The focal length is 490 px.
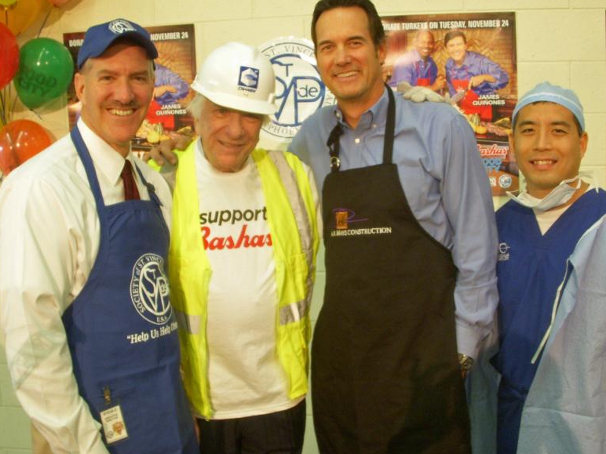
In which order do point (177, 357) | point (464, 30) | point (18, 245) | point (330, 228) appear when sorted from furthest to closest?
point (464, 30)
point (330, 228)
point (177, 357)
point (18, 245)

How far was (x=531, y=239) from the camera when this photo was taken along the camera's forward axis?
4.57 ft

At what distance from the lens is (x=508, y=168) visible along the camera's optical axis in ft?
7.64

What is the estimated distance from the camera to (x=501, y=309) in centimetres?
144

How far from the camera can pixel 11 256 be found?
1056mm

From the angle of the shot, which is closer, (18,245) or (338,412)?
(18,245)

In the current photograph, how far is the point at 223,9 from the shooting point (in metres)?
2.41

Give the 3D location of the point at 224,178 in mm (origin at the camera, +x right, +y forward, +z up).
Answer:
(-233, 1485, 145)

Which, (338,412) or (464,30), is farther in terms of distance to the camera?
(464,30)

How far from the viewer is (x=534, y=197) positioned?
142cm

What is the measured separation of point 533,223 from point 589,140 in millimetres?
1260

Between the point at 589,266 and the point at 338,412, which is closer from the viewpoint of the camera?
the point at 589,266

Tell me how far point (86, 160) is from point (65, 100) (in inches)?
61.2

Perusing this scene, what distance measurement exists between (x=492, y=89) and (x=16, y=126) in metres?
2.25

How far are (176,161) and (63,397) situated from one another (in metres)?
0.79

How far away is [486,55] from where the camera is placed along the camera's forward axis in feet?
7.58

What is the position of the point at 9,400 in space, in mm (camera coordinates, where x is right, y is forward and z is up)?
(-1581, 2688, -935)

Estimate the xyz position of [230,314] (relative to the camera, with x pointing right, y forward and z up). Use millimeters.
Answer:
(-206, 1402, -250)

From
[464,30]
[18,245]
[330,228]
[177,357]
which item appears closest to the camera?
[18,245]

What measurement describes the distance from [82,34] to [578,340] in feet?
8.27

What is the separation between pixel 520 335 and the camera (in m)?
1.36

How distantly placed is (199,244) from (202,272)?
0.08 metres

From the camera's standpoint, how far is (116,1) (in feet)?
8.13
